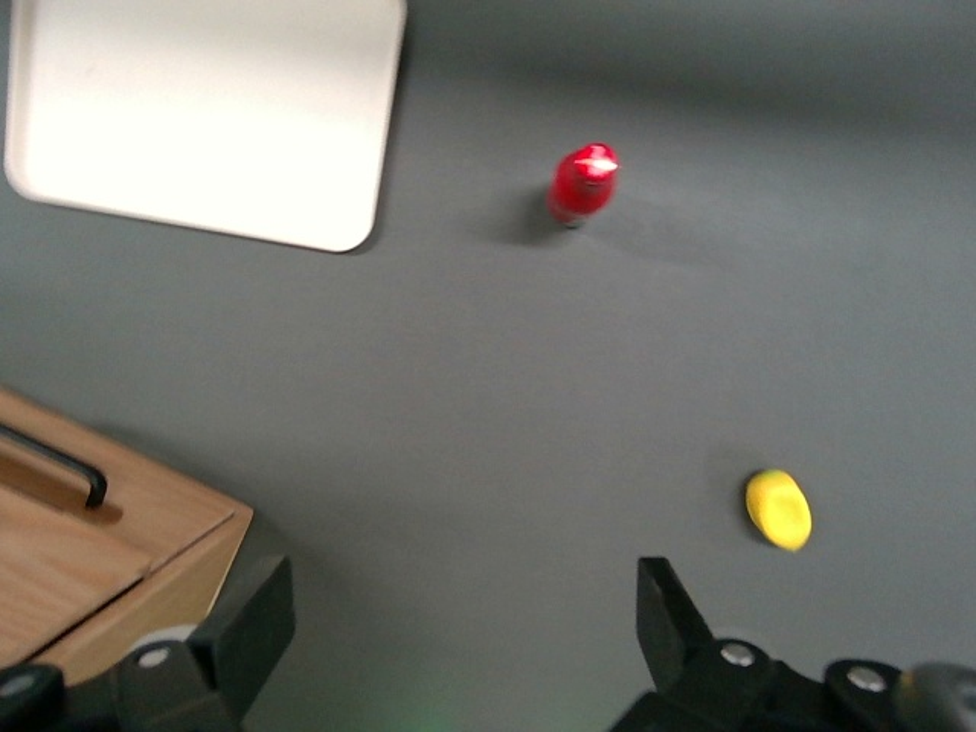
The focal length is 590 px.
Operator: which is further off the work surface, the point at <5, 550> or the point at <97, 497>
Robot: the point at <5, 550>
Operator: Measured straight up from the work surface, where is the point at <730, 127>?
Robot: 0.000m
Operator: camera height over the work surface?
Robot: 0.613m
